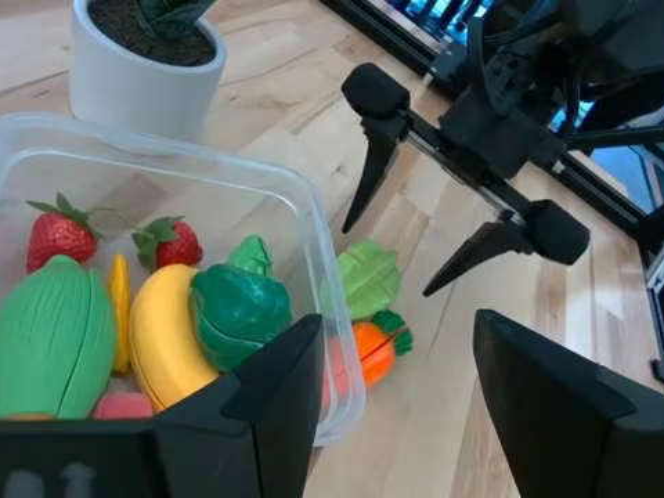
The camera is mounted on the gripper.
1. For alignment with the container at (44, 154), how should the TCP move across and up or down in its own frame? Use cm.
16.4 centimeters left; 2.7 centimeters up
2. L/R offset to the white pot at (134, 94) from the tips? Use cm.
15.2 centimeters left
3. How far ahead of the fingertips is the white pot at (134, 94), measured along the gripper's pointing direction? Use cm.
about 20.4 centimeters
4. Sideways move to line up with the banana at (174, 371), please. Use cm.
9.5 centimeters left
5. Vertically, in the tool's frame, how far is it from the tool tip's line to the banana at (174, 371)? Use cm.
6.8 centimeters down
6. gripper pushed 10 centimeters where it points... still short of the banana at (174, 371)?
no
